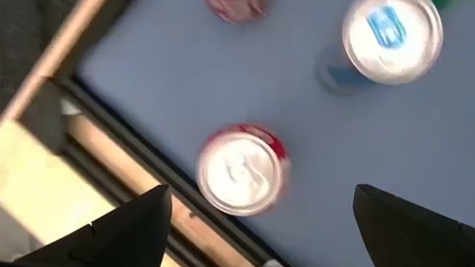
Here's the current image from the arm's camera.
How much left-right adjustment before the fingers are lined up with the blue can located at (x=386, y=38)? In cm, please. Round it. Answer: Roughly 8 cm to the right.
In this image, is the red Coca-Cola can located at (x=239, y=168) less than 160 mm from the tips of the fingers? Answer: Yep
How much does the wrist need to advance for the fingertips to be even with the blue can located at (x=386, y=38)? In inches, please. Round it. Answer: Around 4 in forward.
